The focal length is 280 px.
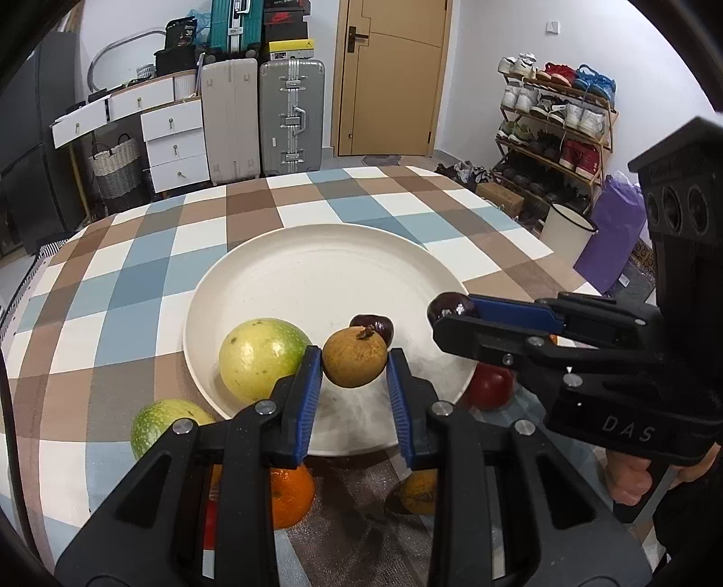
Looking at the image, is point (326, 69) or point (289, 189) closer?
point (289, 189)

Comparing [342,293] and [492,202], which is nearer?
[342,293]

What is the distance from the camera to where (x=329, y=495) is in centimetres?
11.1

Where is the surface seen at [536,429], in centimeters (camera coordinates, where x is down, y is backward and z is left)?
(4.4, -6.1, -5.4)

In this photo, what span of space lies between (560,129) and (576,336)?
156.9 cm

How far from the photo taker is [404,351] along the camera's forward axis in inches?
7.13

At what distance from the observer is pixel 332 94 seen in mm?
1671

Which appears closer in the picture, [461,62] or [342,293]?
[342,293]

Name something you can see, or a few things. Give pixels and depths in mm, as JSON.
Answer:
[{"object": "brown longan", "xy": [355, 357], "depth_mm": 110}, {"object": "cream plate", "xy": [316, 271], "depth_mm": 233}, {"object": "green-yellow fruit", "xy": [260, 359], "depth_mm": 119}]

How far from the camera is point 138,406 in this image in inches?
5.04

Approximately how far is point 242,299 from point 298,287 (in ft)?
0.15

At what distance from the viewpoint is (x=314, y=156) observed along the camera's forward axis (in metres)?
1.45

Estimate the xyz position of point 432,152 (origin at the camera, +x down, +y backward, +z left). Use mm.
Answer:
(-1188, -2280, -718)

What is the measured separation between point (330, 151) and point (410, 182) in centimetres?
178.3

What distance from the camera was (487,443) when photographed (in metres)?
0.07

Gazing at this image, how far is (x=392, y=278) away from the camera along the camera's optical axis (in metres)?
0.23

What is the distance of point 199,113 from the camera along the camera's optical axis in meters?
1.06

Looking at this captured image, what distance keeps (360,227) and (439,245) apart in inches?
3.80
